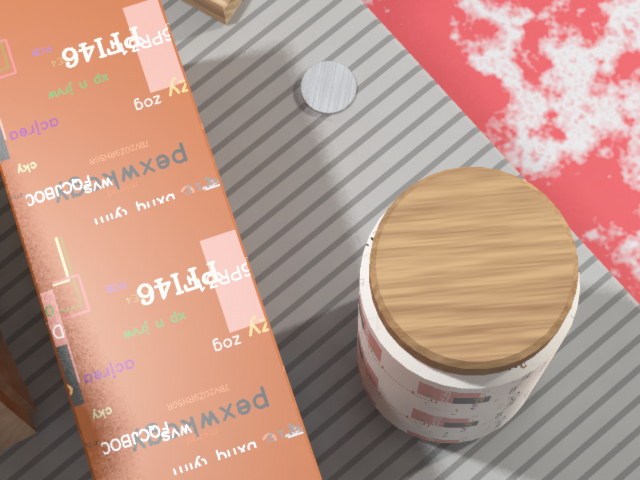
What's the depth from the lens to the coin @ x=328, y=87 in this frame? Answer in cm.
69

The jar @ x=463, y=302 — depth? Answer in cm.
52

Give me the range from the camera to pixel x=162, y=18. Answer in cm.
53

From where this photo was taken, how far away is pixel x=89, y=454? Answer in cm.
49

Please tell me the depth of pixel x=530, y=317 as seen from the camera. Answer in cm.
52

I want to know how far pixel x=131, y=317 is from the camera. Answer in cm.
51

